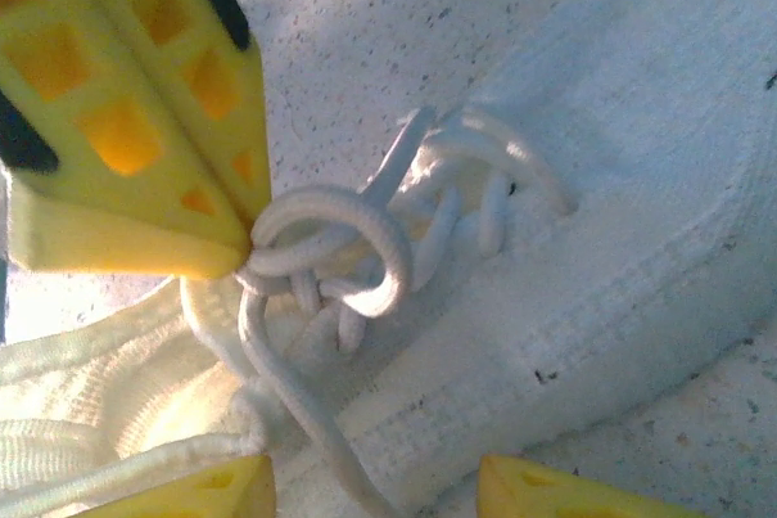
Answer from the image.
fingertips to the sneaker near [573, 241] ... 2.6 inches
